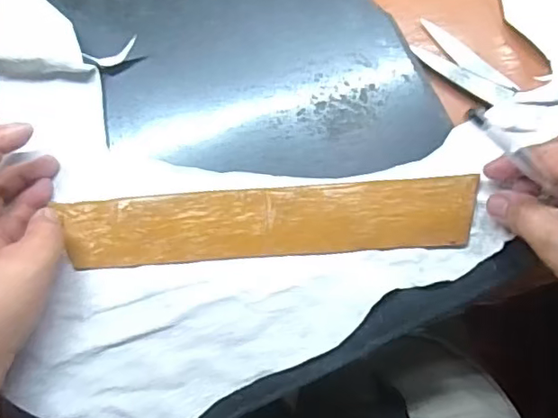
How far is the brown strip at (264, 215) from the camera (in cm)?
35.4
